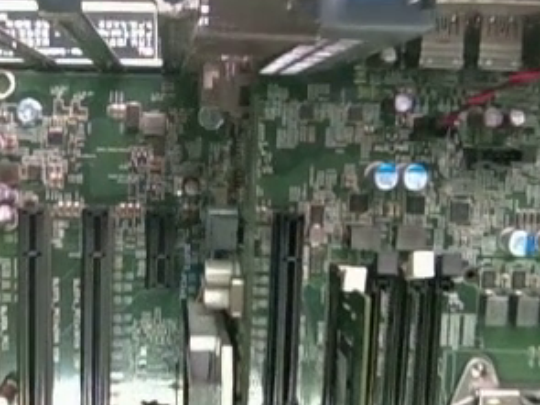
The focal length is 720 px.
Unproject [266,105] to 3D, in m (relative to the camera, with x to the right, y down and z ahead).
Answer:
(-0.002, -0.031, 0.235)

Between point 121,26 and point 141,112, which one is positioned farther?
point 141,112

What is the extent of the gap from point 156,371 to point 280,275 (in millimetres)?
52

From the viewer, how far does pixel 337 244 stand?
24.1 centimetres

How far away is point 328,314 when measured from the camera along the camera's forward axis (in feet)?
0.793

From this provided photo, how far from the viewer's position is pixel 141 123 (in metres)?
0.229

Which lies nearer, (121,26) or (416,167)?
(121,26)

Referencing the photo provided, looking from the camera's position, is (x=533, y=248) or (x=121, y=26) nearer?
(x=121, y=26)

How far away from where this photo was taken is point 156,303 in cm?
23.5

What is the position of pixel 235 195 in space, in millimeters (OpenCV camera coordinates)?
(-11, -2, 223)

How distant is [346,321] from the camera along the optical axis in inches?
9.10

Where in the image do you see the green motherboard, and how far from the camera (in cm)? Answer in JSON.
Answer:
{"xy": [97, 125], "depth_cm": 22.8}

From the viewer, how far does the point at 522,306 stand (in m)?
0.246

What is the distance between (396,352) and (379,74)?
0.300 ft

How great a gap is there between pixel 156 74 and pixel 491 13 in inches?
3.98

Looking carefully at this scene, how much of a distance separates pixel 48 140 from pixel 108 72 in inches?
1.14

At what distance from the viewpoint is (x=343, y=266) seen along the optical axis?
0.753 feet

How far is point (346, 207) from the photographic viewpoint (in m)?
0.241
